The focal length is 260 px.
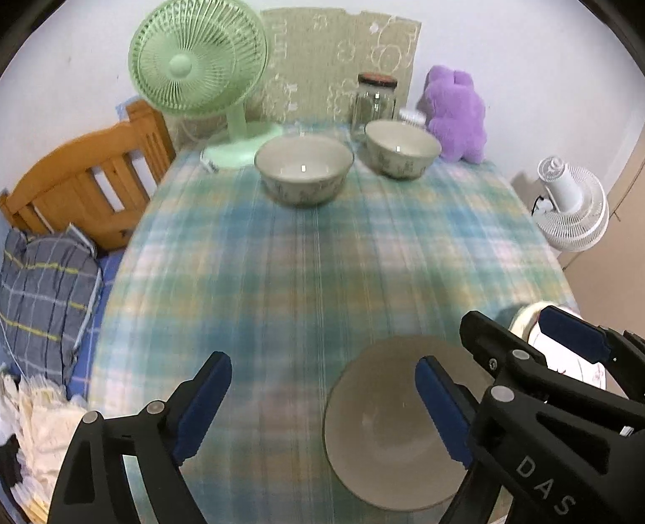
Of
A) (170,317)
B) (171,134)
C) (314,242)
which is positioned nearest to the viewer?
(170,317)

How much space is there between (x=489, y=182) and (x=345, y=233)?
0.356m

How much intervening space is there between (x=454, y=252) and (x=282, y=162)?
267mm

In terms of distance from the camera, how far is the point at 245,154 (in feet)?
1.351

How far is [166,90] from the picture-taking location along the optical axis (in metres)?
0.251

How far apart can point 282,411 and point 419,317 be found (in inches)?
6.63

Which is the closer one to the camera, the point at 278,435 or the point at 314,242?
the point at 278,435

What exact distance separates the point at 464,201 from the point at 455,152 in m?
0.141

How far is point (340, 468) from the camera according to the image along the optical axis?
11.2cm

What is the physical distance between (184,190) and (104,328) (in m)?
0.254

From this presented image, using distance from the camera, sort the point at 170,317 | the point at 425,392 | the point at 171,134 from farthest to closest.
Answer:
the point at 171,134, the point at 170,317, the point at 425,392

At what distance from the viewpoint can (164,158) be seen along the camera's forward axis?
1.659 feet

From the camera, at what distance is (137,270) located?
0.283 meters

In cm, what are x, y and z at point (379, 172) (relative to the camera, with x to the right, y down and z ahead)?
(9.4, -15.2, 40.9)

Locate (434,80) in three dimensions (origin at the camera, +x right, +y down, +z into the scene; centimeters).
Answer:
(23.2, -38.9, 40.6)

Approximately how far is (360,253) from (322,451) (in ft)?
0.720

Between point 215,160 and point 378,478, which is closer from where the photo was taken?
point 378,478

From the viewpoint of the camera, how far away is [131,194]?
0.575 m

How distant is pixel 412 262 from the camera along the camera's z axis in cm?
29.9

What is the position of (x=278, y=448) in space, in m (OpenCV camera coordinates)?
(-0.038, 0.160, 0.177)

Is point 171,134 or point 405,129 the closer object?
point 405,129

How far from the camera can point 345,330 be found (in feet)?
0.810

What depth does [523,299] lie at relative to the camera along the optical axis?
10.66 inches
